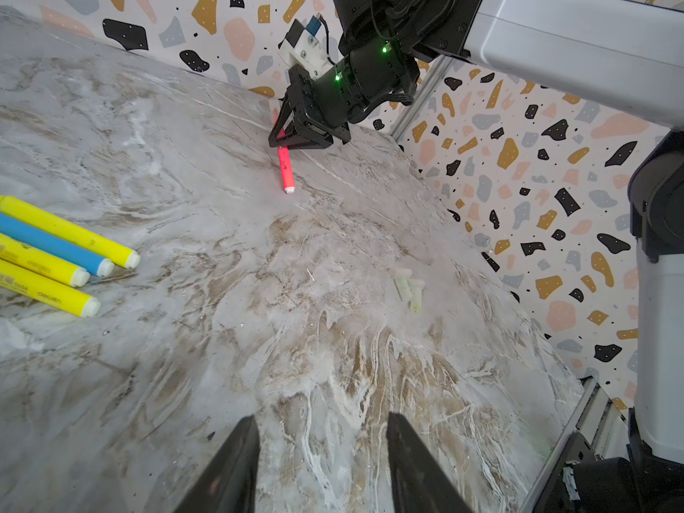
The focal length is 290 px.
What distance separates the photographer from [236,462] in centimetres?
6.8

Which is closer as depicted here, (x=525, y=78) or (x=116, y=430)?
(x=116, y=430)

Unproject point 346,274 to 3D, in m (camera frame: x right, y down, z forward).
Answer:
(0.005, 0.024, 0.389)

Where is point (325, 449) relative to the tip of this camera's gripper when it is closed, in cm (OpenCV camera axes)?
(-0.8, 10.0, 14.9)

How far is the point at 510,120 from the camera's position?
0.69m

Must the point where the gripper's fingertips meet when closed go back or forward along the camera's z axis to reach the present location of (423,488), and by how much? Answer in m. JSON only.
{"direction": "back", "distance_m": 0.029}

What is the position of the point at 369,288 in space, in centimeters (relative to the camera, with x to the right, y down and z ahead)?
(3.6, 4.3, 39.5)

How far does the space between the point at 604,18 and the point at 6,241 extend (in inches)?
17.94

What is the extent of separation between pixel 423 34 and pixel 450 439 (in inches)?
15.13

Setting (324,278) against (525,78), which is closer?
(525,78)

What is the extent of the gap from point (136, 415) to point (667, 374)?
1.452 feet

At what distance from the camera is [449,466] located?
0.30 metres

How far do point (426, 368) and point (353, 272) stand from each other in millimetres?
148

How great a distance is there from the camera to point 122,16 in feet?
1.41

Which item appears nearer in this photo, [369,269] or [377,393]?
[377,393]

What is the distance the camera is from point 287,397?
0.25 meters

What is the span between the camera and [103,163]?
289 millimetres

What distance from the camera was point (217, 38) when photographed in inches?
20.08

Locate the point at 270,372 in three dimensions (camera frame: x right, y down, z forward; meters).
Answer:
(-0.065, 0.098, 0.254)

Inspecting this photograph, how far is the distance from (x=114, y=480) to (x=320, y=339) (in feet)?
0.62

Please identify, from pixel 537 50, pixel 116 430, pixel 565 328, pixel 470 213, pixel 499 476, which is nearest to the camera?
pixel 116 430

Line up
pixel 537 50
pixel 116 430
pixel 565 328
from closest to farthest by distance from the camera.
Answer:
1. pixel 116 430
2. pixel 537 50
3. pixel 565 328

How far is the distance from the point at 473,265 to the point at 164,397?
59.1cm

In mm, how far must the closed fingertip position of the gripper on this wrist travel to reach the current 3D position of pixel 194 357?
179

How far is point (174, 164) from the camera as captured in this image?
340mm

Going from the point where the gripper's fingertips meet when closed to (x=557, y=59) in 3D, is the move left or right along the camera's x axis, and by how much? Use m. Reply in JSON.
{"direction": "right", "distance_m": 0.176}

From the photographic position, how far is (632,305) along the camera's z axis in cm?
56.6
